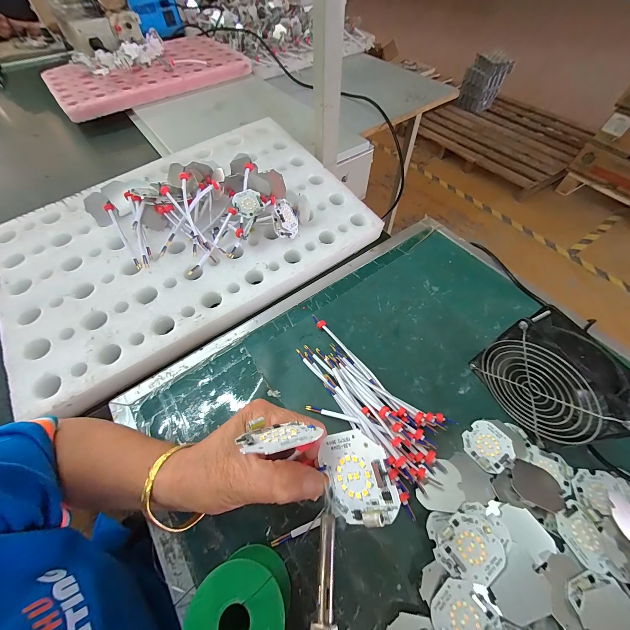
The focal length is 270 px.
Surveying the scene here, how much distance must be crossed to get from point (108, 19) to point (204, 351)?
1.266 metres

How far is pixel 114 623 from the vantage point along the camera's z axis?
0.198 meters

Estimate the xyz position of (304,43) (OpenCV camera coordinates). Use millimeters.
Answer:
(-38, -973, 971)

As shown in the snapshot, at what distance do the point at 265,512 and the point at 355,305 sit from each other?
0.928 feet

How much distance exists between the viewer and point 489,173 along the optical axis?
1852mm

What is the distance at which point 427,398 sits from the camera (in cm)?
34.0

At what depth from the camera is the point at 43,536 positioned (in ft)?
0.664

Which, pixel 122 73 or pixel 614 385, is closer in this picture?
pixel 614 385

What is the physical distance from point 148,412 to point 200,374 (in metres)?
0.072

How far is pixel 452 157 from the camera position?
1.994m

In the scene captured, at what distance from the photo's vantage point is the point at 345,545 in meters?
0.267

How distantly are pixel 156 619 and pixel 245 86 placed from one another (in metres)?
1.144

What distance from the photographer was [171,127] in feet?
2.564

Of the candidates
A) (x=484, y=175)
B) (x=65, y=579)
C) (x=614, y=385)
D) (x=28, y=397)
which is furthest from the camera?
(x=484, y=175)

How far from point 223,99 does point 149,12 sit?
636mm

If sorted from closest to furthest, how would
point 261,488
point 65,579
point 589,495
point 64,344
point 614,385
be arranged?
1. point 261,488
2. point 65,579
3. point 614,385
4. point 589,495
5. point 64,344

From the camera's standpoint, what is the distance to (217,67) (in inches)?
32.72

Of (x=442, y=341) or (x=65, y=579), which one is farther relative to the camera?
(x=442, y=341)

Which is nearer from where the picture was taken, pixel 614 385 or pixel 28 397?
pixel 614 385

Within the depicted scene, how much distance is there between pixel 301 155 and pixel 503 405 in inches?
21.04

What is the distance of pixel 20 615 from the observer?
15.7cm

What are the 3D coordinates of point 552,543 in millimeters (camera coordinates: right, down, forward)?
(215, 207, 245)

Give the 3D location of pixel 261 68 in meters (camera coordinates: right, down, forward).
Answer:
(-0.183, -0.840, 0.923)
